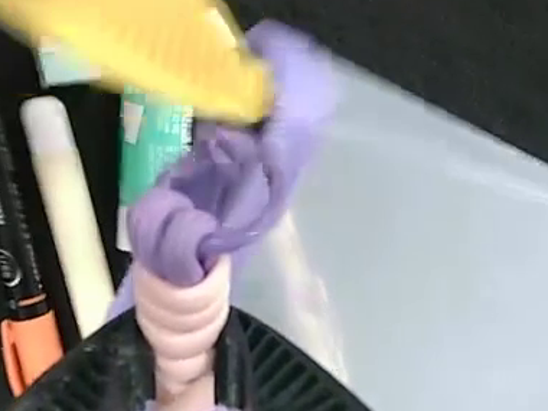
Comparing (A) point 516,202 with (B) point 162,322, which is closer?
(B) point 162,322

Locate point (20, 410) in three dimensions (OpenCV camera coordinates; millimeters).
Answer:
(-40, 33, 100)

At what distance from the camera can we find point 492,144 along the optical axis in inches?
9.56

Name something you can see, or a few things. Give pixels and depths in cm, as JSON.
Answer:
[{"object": "pen", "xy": [178, 286], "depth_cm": 11.6}, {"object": "pouch", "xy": [472, 328], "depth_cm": 25.7}]

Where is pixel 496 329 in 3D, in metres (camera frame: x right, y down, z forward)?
(0.090, 0.050, 0.263)

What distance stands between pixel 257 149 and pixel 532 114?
0.159 meters

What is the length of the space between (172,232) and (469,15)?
0.161 metres

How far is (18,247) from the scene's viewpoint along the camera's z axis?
0.596 feet

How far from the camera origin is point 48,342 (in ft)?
0.610

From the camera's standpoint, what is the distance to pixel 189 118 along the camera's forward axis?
0.192 meters

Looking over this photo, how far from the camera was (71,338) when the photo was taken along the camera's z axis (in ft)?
0.642

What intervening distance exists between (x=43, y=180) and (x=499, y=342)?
187mm

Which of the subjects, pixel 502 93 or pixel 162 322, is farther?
pixel 502 93

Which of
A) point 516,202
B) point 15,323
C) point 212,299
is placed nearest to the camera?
point 212,299

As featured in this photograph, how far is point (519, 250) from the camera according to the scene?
0.261 metres

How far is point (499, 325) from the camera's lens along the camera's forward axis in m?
0.263

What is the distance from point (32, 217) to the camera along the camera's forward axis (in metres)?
0.189

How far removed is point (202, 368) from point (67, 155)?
0.283 ft
